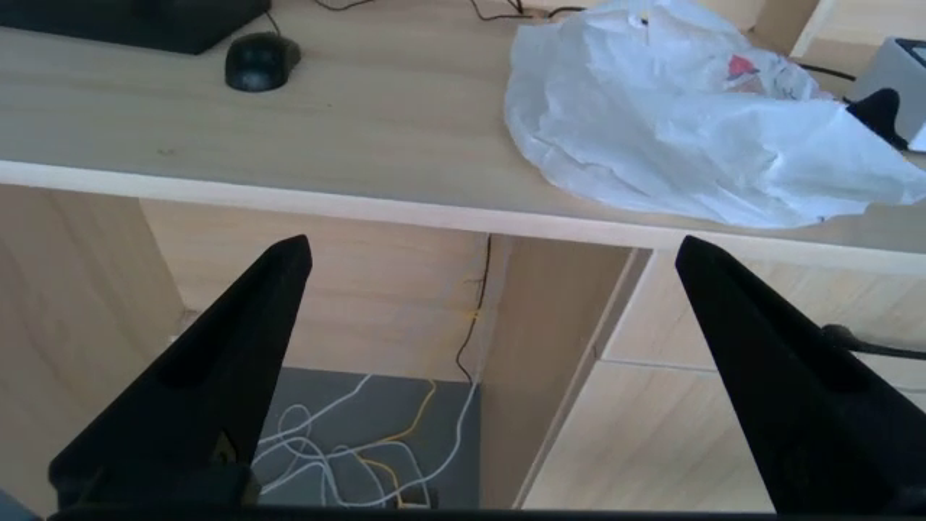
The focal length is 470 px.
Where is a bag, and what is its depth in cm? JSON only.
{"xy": [695, 107], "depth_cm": 24.3}
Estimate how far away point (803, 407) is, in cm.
8.3
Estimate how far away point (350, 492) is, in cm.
109.7
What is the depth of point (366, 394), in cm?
124.9
